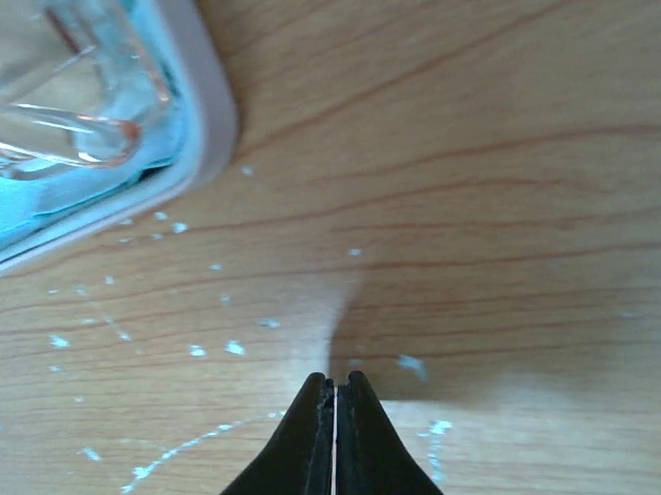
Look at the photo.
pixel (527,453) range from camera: 0.091 meters
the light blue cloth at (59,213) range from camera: 0.098 meters
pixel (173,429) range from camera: 0.126 meters
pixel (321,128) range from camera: 0.080 meters
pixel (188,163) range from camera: 0.077 meters
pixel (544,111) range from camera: 0.068 meters
